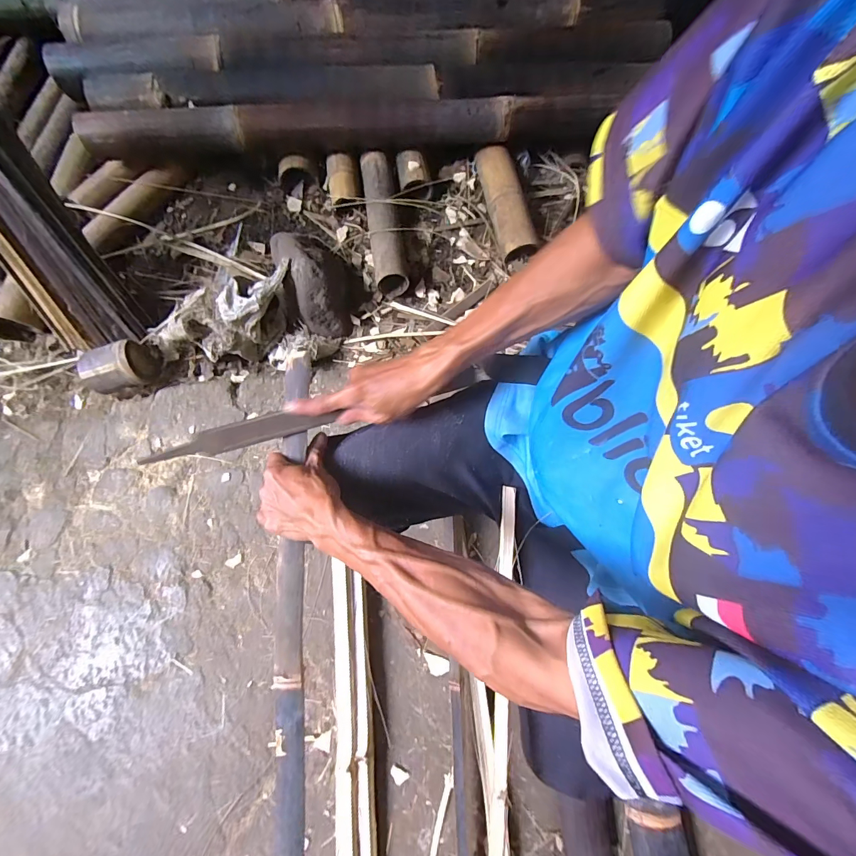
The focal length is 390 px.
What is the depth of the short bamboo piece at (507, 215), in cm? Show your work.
Endpoints: (486, 146), (523, 264)
True span ≈ 25.3 cm
Apparent span = √((523 − 486)² + (264 − 146)²) = 124 px
Distance from the camera = focal length × true span ÷ apparent span = 390 × 25.3 ÷ 124 = 79.6 cm
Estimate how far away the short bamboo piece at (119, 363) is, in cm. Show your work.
Endpoints: (77, 373), (162, 359)
True span ≈ 16.1 cm
Apparent span = √((162 − 77)² + (373 − 359)²) = 86 px
Distance from the camera = focal length × true span ÷ apparent span = 390 × 16.1 ÷ 86 = 73.0 cm
